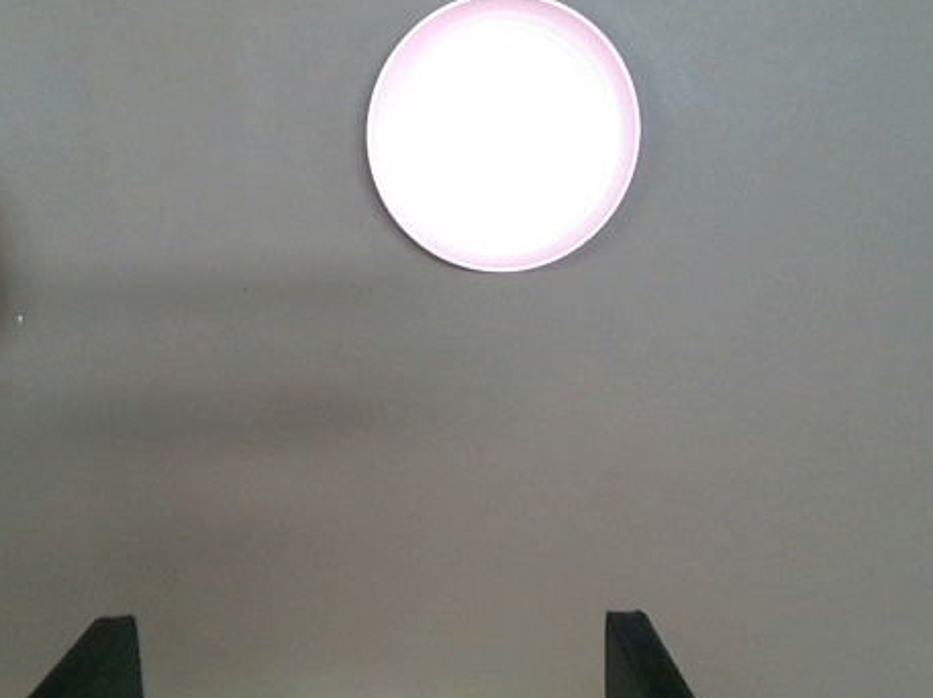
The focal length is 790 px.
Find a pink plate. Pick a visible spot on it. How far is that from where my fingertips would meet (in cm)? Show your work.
Where the fingertips would meet: at (373, 627), depth ≈ 16.4 cm
Pink plate: at (505, 127), depth ≈ 57.5 cm
Forward = object depth - fingertip depth = 57.5 - 16.4 = 41.1 cm
Right of the fingertips ≈ 6.9 cm
Down from the fingertips ≈ -21.4 cm
Distance = √(forward² + right² + down²) = √(41.1² + 6.9² + (-21.4)²) = 46.8 cm
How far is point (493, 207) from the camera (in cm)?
58.7
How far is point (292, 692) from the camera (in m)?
0.696
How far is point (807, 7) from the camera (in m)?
0.563
